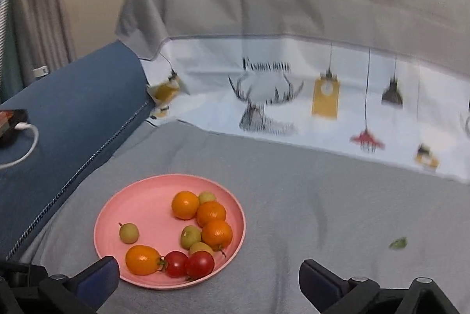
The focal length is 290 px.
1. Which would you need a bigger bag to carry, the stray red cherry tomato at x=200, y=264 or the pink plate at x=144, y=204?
the pink plate
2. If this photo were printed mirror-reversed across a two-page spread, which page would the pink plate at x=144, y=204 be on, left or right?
right
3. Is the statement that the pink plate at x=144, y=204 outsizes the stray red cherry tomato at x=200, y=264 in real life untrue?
no
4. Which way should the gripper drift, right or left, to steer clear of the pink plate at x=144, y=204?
right
